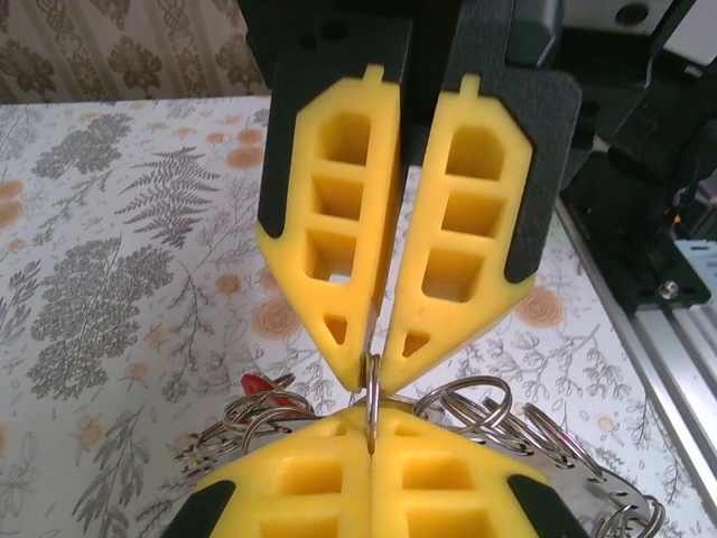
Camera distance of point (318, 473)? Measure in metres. 0.072m
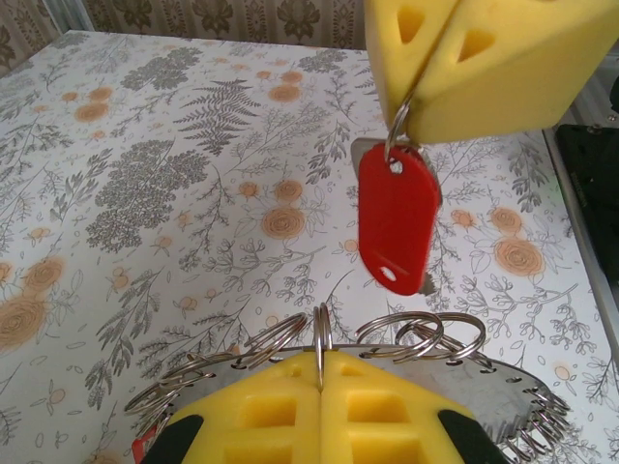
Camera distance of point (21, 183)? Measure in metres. 0.380m
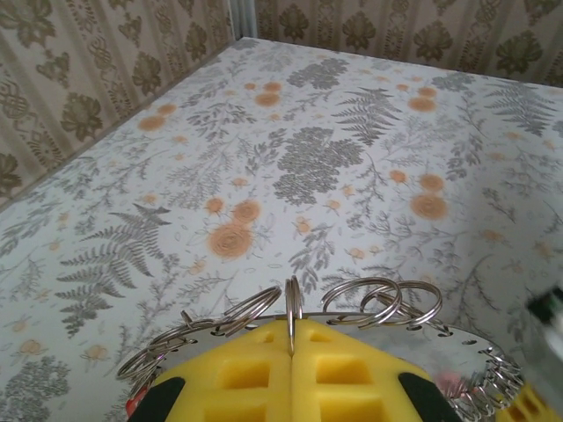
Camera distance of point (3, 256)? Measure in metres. 0.355m
